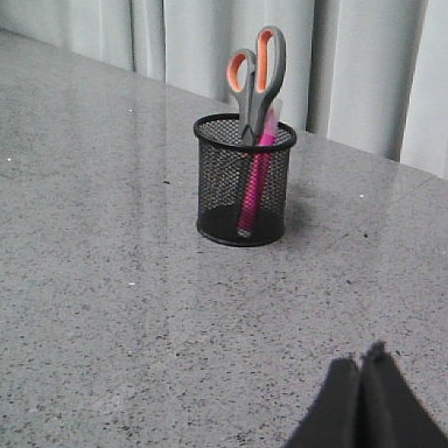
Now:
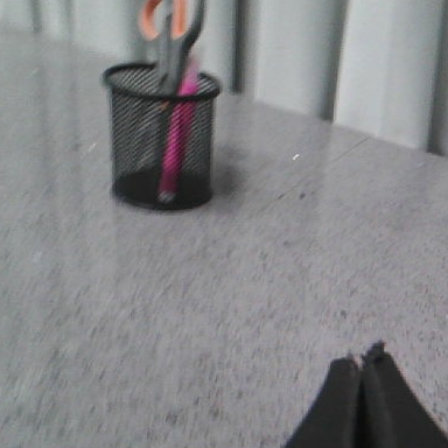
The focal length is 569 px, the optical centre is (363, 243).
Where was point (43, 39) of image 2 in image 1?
[139, 79]
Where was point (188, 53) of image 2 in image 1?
[268, 107]
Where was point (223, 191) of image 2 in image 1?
[294, 228]
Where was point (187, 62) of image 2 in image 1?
[267, 115]
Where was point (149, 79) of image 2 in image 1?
[233, 129]
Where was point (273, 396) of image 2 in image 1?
hidden
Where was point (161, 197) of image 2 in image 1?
[239, 235]
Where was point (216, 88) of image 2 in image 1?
[292, 138]
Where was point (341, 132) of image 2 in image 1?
[405, 172]
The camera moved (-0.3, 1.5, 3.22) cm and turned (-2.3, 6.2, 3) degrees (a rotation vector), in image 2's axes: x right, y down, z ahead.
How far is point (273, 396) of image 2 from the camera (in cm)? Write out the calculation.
Same point in image 1: hidden, so can't triangulate
Depth ≈ 30.9 cm
